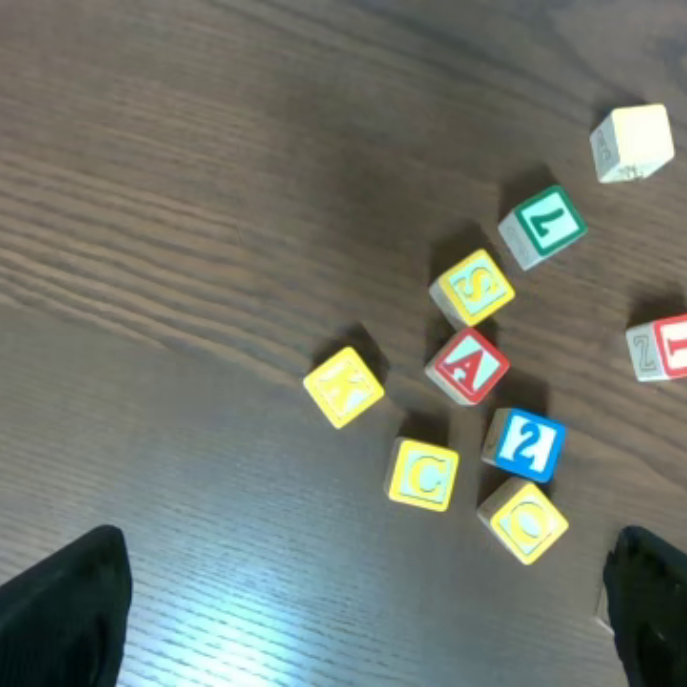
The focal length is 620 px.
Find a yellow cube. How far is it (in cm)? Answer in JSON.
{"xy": [344, 388], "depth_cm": 30.5}
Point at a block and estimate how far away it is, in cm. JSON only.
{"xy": [632, 136], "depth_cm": 32.6}
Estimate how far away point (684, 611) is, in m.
0.07
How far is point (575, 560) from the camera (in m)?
0.33
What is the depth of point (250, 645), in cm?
31.9
